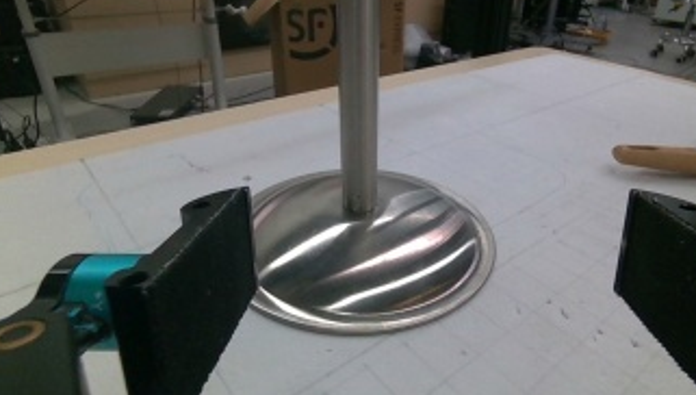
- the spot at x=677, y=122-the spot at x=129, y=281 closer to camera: spot at x=129, y=281
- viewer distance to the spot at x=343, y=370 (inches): 7.4
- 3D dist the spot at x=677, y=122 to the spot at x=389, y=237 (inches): 13.8
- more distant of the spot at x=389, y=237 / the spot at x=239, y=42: spot at x=239, y=42
